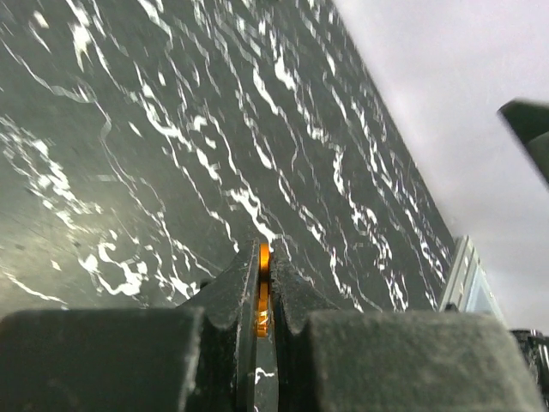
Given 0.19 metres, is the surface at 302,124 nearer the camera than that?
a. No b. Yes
a
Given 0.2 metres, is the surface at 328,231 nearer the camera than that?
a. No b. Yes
a
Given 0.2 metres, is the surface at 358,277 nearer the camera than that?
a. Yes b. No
b
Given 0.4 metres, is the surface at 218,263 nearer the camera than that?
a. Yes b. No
a
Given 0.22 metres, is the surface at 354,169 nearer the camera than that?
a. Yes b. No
b
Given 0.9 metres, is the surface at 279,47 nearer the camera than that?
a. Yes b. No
a
